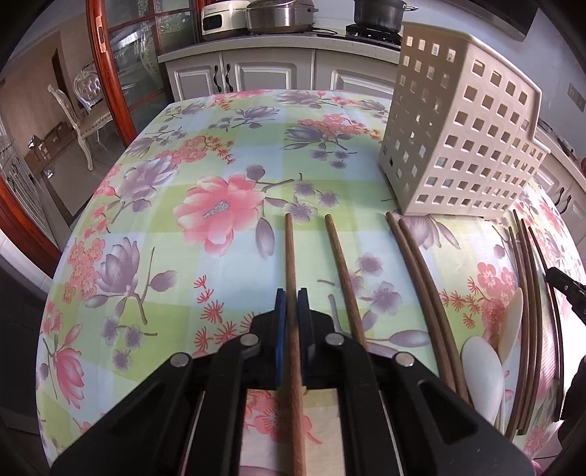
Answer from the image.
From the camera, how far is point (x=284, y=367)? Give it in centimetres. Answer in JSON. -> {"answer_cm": 10.9}
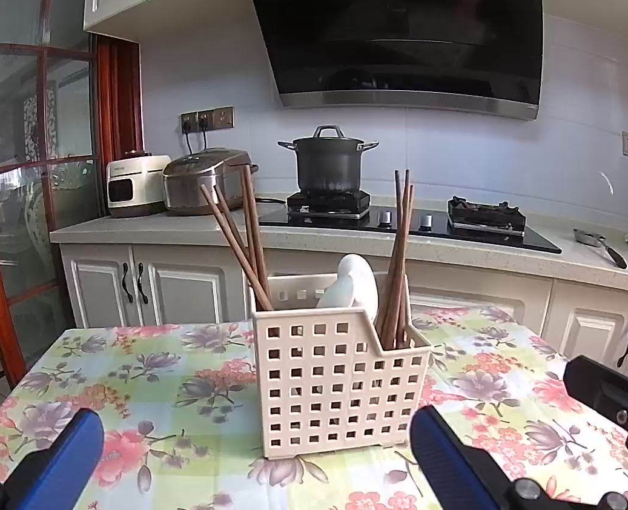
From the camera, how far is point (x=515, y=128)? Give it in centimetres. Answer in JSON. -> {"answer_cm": 116.1}
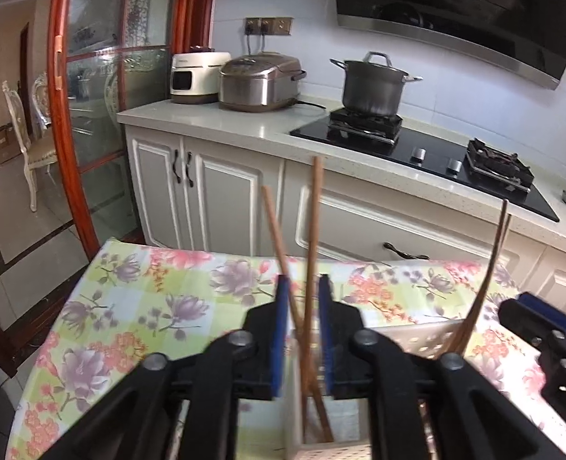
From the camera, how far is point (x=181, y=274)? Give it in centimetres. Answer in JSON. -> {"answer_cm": 41.7}
